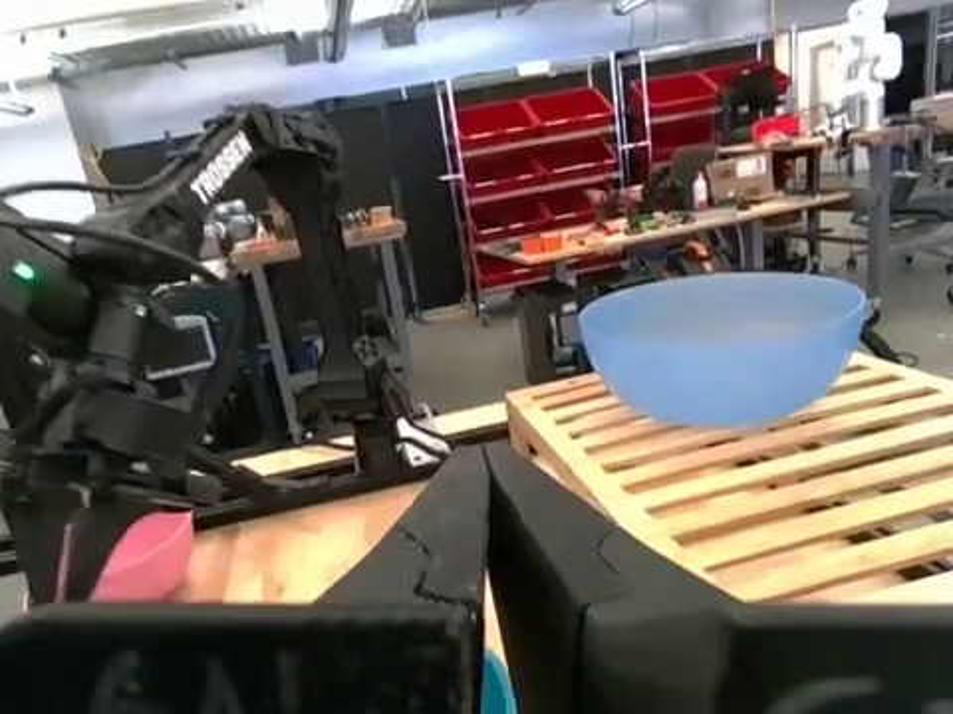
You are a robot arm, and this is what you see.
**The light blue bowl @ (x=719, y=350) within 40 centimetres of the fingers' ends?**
Yep

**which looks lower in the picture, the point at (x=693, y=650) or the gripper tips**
The point at (x=693, y=650)

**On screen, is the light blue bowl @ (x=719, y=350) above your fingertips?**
Yep

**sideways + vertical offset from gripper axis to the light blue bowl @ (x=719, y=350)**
Right 15.4 centimetres, down 6.1 centimetres

